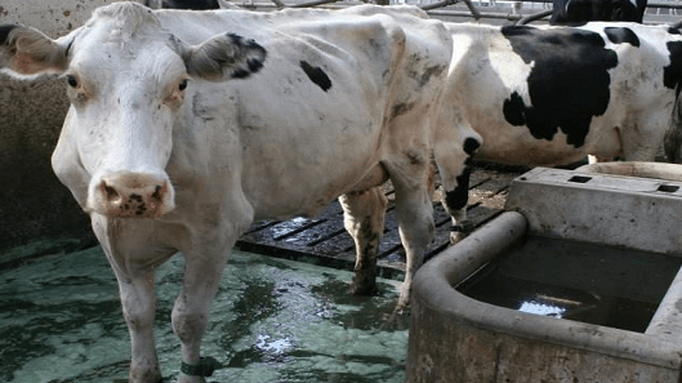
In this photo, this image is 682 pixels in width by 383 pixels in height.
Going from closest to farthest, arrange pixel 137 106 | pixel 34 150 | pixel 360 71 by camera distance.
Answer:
pixel 137 106 → pixel 360 71 → pixel 34 150

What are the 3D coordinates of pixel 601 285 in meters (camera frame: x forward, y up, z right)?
(3.61, -0.38, 1.03)

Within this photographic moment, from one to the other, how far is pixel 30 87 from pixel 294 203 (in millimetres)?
2494

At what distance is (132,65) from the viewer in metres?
3.24

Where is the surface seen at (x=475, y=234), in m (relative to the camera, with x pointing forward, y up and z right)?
(3.48, -0.17, 0.52)

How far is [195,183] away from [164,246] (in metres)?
0.40

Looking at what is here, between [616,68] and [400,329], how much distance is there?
3.10 metres

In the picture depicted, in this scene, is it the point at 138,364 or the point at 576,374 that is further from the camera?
the point at 138,364

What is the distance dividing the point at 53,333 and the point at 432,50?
2694 mm

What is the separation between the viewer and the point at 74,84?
10.6 feet

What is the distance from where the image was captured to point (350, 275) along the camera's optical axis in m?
6.12

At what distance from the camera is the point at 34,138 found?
5.97 metres

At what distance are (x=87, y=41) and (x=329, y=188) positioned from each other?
5.43 feet

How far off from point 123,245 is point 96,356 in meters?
1.02

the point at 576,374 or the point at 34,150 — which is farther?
the point at 34,150

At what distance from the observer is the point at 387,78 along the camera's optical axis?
497 cm

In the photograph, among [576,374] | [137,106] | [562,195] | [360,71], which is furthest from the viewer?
[360,71]

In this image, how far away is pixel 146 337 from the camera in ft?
13.2

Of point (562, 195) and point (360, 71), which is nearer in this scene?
point (562, 195)

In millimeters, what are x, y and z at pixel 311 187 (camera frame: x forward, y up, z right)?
(4413, 19, -149)

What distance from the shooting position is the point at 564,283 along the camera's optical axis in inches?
143

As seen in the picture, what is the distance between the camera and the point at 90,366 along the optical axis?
4.37 meters

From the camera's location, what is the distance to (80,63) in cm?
320
